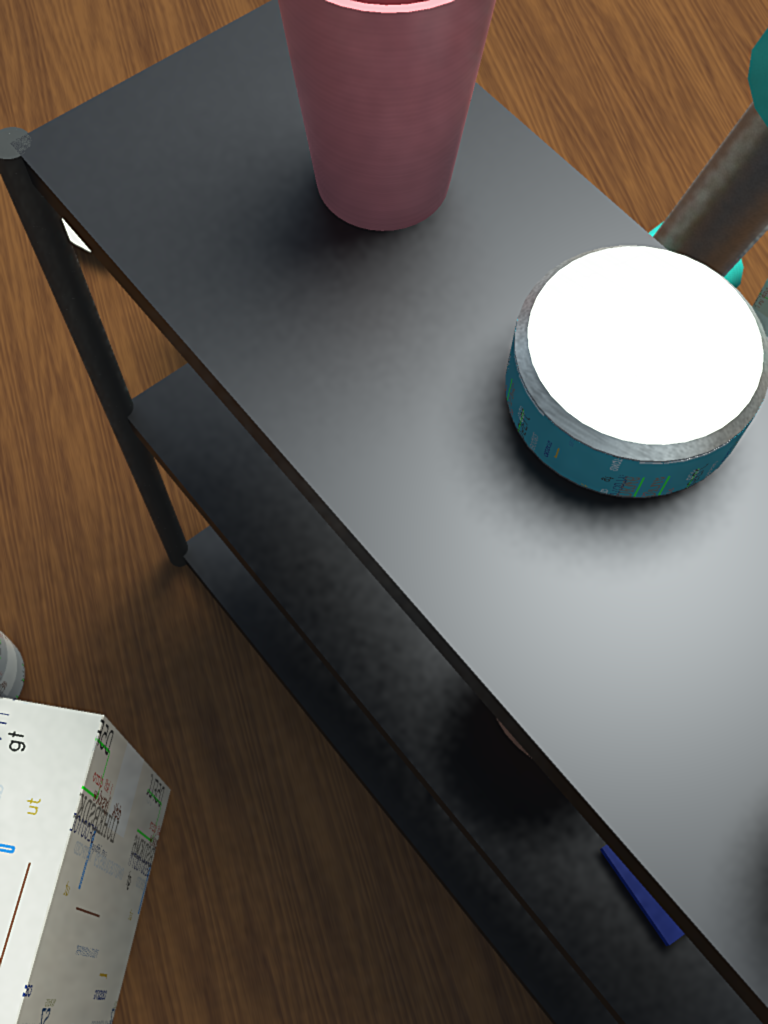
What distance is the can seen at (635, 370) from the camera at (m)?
0.349
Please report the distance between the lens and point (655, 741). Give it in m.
0.333
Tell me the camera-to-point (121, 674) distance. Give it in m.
0.784
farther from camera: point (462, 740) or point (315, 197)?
point (462, 740)
